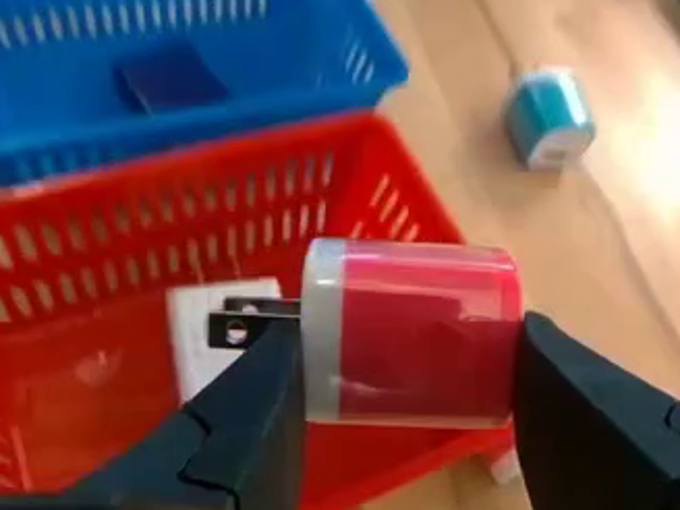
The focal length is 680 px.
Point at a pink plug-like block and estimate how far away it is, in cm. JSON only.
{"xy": [409, 357], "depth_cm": 10.7}
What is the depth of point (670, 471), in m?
0.06
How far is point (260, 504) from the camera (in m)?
0.07
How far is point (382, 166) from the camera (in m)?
0.23
